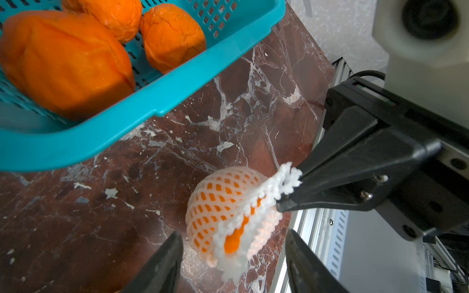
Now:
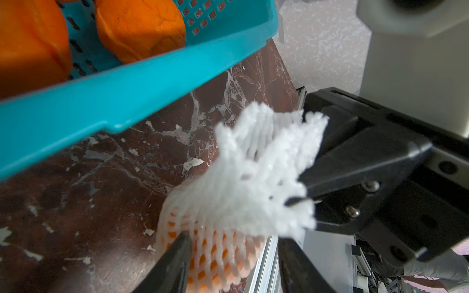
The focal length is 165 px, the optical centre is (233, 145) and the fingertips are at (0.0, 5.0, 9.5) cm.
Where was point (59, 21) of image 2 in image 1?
[126, 58]
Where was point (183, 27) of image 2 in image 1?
[202, 36]
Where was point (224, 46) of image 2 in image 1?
[233, 42]
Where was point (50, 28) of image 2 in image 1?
[122, 64]
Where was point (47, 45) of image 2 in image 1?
[122, 74]
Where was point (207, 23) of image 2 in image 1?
[224, 25]
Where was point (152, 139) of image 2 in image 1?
[191, 129]
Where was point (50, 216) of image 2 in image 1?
[135, 183]
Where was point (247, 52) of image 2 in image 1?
[251, 43]
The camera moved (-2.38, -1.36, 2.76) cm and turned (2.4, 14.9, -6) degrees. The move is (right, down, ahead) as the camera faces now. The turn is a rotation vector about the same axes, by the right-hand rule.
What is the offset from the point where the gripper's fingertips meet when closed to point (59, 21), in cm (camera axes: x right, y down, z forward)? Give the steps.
Same point in image 1: (126, 58)
Lens distortion: small, but non-square pixels can throw off triangulation
Depth ≈ 8.2 cm
Right of the camera ≈ -8.7 cm
Down from the camera ≈ -5.8 cm
Offset = (right, down, depth) - fingertips = (-8.7, -5.8, 8.2) - (0.0, 5.0, 9.5) = (-8.7, -10.8, -1.3) cm
Would the fingertips close on that exact spot? no
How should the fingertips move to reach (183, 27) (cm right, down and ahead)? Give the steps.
Same point in image 1: (202, 36)
Lens distortion: small
Corrected for the turn = (202, 36) rotated by (-2.4, -14.9, 6) degrees = (168, 33)
Parallax in x = 168 - 183 = -15 px
Pixels from centre = 168 - 233 = -65 px
Depth = (focal length · move right - pixels from centre · move ahead) / parallax = (165 · (-2.38) - (-65) · 2.76) / (-15) = (-392.7 - (-179.4)) / (-15) = -213.3 / (-15) = 14.2 cm
Right of the camera ≈ -4.3 cm
Down from the camera ≈ -9.6 cm
Offset = (right, down, depth) - fingertips = (-4.3, -9.6, 14.2) - (0.0, 5.0, 9.5) = (-4.3, -14.6, 4.7) cm
Would the fingertips close on that exact spot? no
